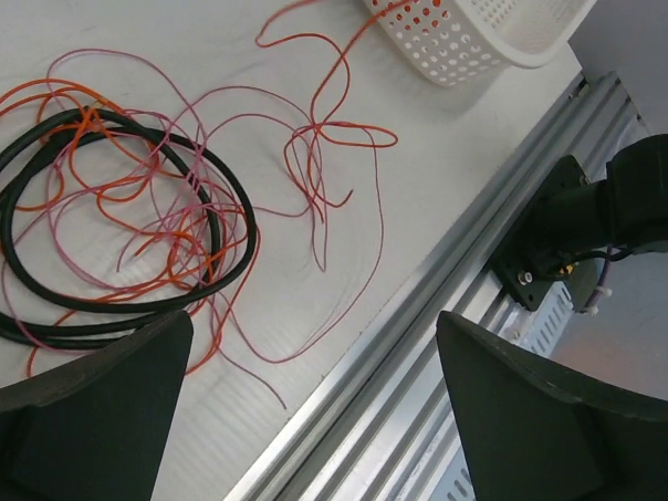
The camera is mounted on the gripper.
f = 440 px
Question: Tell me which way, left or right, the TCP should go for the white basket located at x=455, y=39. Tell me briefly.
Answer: From what I can see, right.

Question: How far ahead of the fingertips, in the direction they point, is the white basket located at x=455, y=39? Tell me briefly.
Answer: 27.3 cm along the approach axis.

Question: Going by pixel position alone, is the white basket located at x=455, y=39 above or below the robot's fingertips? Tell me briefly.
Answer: The white basket located at x=455, y=39 appears above the robot's fingertips in the image.

